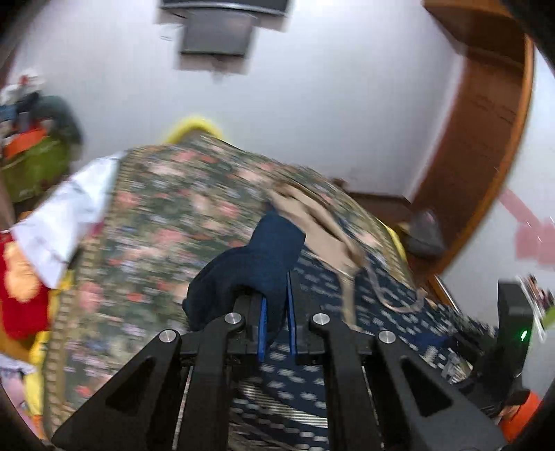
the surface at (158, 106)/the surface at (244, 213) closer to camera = the surface at (244, 213)
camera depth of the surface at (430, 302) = 13 in
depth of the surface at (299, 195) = 19 in
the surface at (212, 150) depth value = 23 in
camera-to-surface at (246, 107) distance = 47 in
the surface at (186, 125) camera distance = 45 in
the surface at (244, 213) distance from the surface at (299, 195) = 6 in
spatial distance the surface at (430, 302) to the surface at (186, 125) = 56 in
